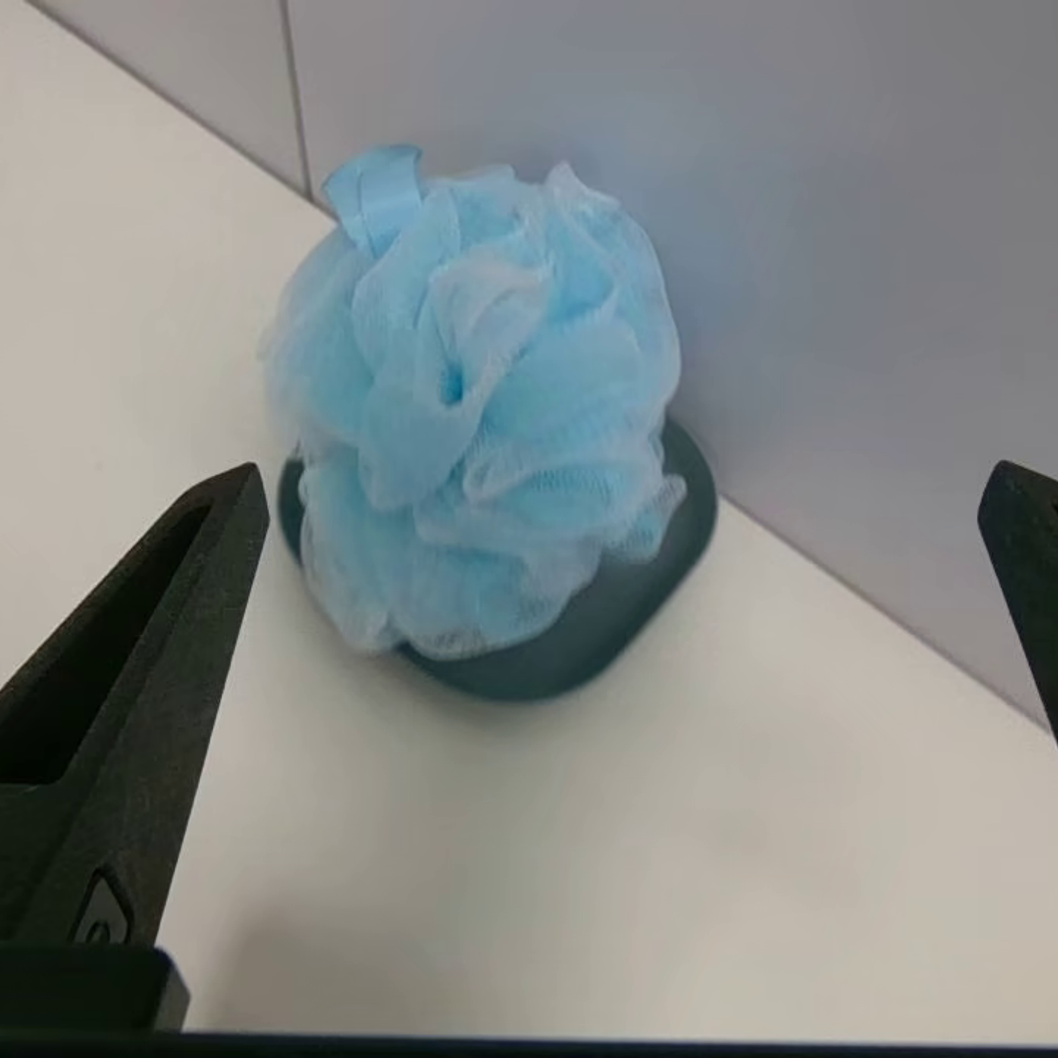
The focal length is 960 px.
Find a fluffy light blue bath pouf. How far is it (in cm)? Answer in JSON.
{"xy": [468, 347], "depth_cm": 23.1}
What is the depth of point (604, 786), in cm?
31.9
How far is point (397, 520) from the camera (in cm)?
25.8
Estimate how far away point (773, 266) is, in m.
0.276
